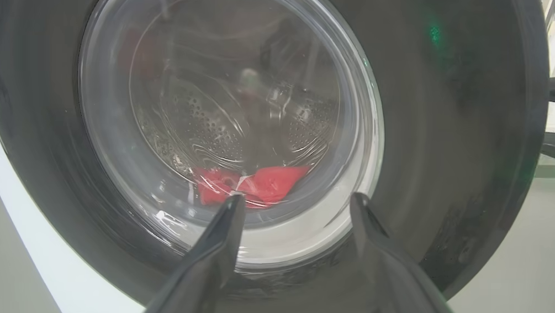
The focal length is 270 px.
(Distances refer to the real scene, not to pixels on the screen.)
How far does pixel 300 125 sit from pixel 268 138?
0.174 feet

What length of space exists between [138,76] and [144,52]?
0.100 ft

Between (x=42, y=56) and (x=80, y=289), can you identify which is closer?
(x=42, y=56)

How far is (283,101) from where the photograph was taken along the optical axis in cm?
37.3

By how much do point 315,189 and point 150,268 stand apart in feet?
0.798

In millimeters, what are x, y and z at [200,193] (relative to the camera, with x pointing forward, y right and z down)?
(414, -116, 57)

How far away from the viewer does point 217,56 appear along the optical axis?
35.4 centimetres

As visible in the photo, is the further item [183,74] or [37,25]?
[183,74]

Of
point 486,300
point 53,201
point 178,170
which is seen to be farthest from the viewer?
point 486,300

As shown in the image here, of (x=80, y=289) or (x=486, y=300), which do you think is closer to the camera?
(x=80, y=289)

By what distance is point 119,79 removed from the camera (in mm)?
334

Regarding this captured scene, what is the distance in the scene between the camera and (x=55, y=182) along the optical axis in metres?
0.318

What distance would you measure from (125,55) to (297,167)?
0.255 m

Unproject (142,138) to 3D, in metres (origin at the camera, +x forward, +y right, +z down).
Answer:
(0.378, -0.181, -0.023)

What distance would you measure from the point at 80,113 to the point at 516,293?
1.023 metres

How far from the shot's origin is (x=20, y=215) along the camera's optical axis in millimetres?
362

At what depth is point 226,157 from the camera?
0.419 meters

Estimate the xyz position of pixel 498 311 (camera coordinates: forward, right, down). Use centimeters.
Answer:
(58.8, 55.4, 38.8)

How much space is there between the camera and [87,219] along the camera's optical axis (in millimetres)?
339

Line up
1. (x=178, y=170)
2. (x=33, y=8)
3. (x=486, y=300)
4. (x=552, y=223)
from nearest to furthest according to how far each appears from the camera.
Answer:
1. (x=33, y=8)
2. (x=178, y=170)
3. (x=486, y=300)
4. (x=552, y=223)

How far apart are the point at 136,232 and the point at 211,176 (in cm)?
12.7

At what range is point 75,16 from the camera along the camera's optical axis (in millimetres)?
280

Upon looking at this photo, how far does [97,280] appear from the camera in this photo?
41.1 centimetres
